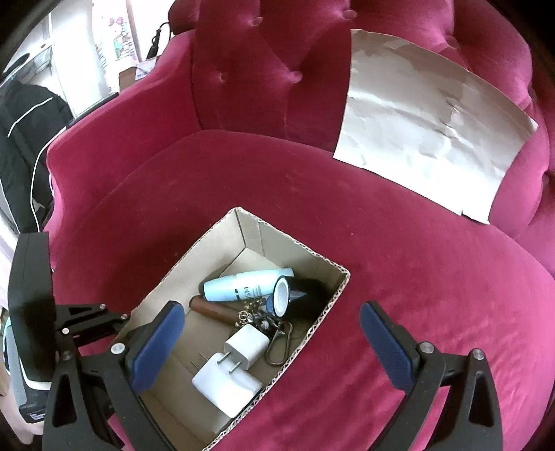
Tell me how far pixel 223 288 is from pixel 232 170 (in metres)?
0.223

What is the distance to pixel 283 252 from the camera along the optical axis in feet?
0.640

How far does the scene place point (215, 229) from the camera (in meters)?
0.185

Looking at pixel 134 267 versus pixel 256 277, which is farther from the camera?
pixel 134 267

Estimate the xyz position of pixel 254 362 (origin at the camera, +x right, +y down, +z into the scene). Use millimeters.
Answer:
(-17, 105, 162)

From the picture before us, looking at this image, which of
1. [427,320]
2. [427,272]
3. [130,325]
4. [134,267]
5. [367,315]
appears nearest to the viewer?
[367,315]

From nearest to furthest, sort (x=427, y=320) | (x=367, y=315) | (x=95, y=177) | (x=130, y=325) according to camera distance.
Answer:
(x=367, y=315), (x=130, y=325), (x=427, y=320), (x=95, y=177)

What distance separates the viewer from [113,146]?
0.332 m

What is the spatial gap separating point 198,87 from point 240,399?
23.75 inches

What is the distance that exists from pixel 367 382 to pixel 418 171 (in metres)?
0.310

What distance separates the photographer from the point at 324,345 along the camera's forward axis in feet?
0.604

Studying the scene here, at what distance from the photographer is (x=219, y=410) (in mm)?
149

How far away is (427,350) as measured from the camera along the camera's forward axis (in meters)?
0.061

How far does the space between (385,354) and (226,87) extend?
527 millimetres

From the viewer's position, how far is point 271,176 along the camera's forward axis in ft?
1.064

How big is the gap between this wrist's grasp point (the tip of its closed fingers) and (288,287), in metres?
0.043

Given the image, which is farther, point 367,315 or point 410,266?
point 410,266

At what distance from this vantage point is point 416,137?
0.252 meters

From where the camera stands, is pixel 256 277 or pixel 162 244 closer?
pixel 256 277

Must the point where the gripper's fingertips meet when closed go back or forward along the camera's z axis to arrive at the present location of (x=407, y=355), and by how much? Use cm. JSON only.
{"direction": "back", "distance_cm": 6.7}

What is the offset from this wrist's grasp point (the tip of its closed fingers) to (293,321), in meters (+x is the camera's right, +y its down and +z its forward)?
(0.017, 0.042, 0.066)

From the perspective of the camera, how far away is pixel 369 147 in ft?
0.999

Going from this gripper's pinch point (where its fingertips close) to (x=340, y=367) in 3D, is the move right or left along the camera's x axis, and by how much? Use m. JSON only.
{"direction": "right", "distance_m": 0.062}

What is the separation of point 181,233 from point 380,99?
1.176ft

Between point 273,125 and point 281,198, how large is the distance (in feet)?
0.674

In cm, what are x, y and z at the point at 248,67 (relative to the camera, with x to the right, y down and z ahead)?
(-5.3, -35.4, 32.9)

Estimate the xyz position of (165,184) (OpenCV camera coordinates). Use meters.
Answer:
(-0.199, -0.103, 0.346)
